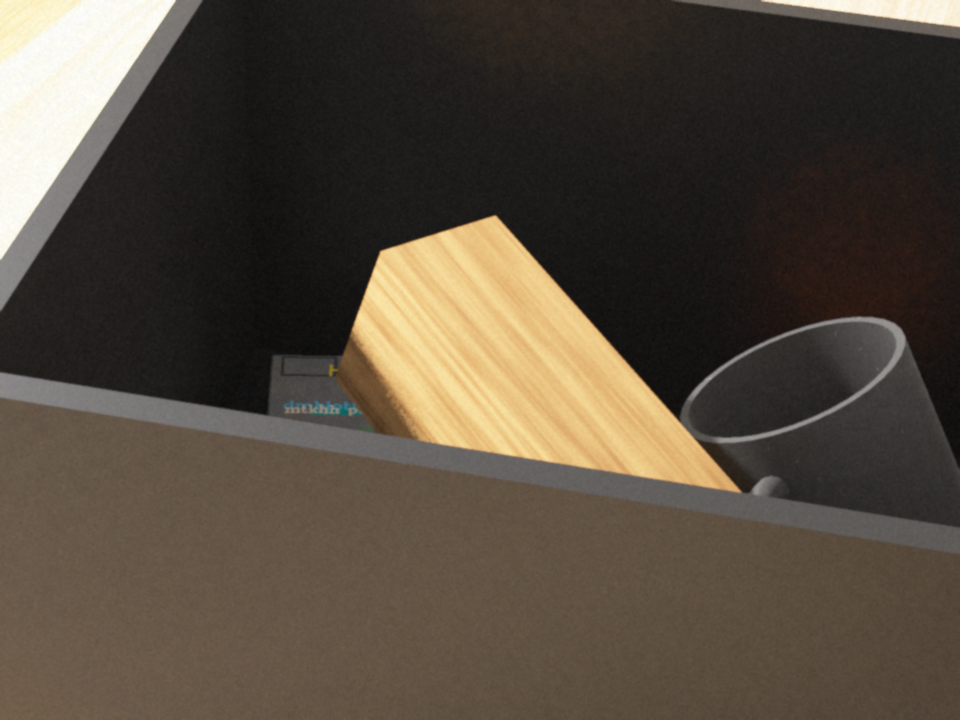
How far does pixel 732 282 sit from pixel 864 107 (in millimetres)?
106

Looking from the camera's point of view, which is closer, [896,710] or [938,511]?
[896,710]

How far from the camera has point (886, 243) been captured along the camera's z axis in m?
0.75

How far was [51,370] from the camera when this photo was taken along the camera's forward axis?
57.1cm

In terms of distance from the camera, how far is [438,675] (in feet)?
1.74

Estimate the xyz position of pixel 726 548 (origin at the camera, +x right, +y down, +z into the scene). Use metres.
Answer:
(0.068, 0.052, 0.476)

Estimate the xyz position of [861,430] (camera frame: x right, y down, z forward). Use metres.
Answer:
(0.125, 0.023, 0.564)

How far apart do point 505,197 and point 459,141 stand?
34 millimetres

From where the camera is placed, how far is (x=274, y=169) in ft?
2.56

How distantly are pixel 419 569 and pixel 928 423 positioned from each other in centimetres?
19.1

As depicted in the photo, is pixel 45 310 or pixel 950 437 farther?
pixel 950 437

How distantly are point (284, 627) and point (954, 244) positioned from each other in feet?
1.19

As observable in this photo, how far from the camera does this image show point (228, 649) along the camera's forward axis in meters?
0.54

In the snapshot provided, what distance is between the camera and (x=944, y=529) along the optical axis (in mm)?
468

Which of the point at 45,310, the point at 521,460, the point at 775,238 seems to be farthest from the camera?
the point at 775,238

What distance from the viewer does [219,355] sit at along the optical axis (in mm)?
783

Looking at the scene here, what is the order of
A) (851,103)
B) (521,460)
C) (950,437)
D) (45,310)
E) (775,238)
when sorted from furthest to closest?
(950,437) > (775,238) > (851,103) > (45,310) > (521,460)

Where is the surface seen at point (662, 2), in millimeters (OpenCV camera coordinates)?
(74, -144, 695)

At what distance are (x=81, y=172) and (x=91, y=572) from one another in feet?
0.45

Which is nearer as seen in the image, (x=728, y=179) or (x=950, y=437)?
(x=728, y=179)

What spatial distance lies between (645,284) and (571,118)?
0.09 meters

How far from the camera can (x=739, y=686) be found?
0.51m

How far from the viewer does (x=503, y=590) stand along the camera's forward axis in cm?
50.2
